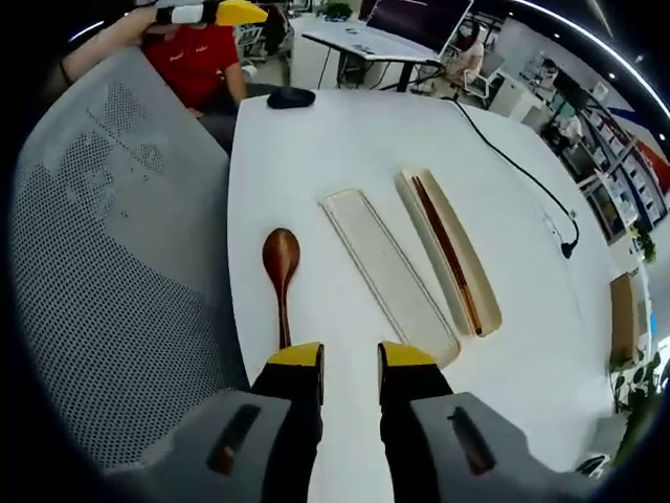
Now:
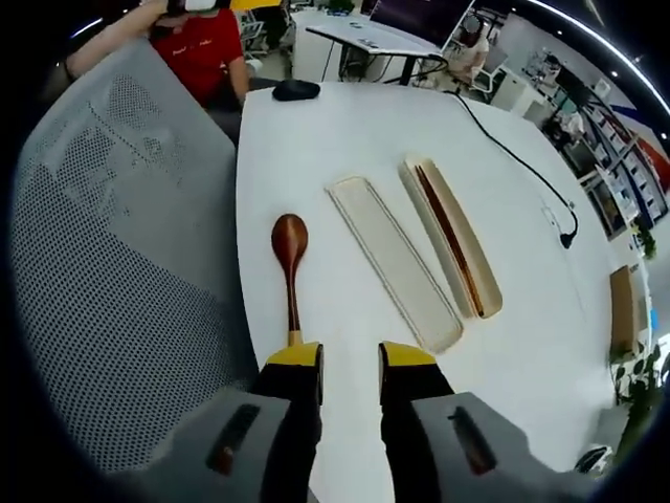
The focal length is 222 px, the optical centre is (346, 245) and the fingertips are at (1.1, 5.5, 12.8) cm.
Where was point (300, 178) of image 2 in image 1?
[294, 189]
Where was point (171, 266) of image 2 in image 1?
[166, 270]
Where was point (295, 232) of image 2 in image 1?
[287, 248]
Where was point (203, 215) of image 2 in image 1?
[196, 220]
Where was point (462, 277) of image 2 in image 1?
[460, 295]
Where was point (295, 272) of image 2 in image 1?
[287, 289]
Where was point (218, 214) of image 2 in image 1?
[210, 219]
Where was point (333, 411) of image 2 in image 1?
[331, 412]
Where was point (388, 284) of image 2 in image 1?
[383, 301]
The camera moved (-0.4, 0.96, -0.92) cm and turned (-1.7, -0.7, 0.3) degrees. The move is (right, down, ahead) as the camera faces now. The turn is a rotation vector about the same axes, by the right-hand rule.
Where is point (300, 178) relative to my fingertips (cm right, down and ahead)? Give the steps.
Same point in image 1: (294, 189)
Lens distortion: small
Corrected for the turn = (294, 189) rotated by (1.7, 0.7, -0.3) degrees = (296, 182)
Parallax in x = 296 - 300 = -4 px, too small to triangulate
Depth by eye ≈ 28.5 cm
Right of the camera ≈ -6.1 cm
Down from the camera ≈ -9.0 cm
From the fingertips = (right, down, depth) - fingertips = (-6.1, -9.0, 28.5) - (1.1, 5.5, 12.8) = (-7.2, -14.5, 15.7) cm
If I closed now, would that point be between the fingertips? no
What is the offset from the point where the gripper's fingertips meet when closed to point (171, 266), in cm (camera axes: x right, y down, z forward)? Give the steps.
Same point in image 1: (166, 270)
Lens distortion: too large to triangulate
Depth by eye ≈ 14.8 cm
Right of the camera ≈ -15.2 cm
Down from the camera ≈ 1.9 cm
From the fingertips = (right, down, depth) - fingertips = (-15.2, 1.9, 14.8) - (1.1, 5.5, 12.8) = (-16.3, -3.6, 2.0) cm
If I closed now, would that point be between the fingertips? no
